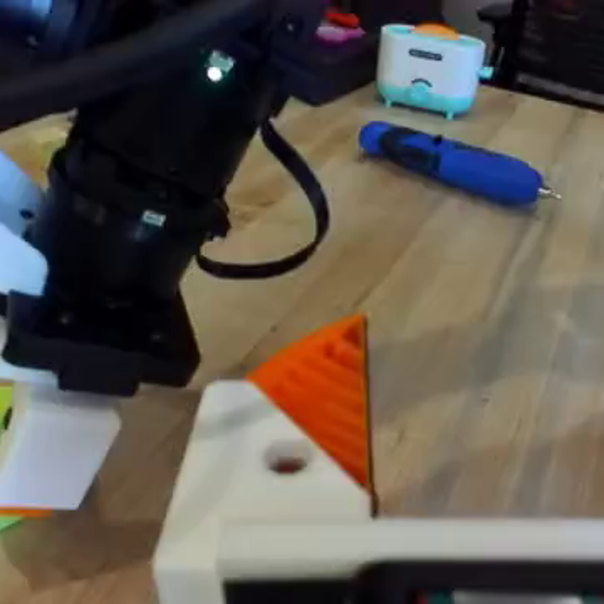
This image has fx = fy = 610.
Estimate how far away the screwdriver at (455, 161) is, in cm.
59.7
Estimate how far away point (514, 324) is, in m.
0.467
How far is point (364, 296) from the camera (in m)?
0.477
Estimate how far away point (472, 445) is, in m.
0.368
